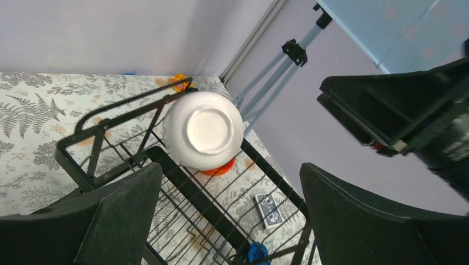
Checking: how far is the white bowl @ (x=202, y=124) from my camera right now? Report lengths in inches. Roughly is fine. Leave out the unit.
11
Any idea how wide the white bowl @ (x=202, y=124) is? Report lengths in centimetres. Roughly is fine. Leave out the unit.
10
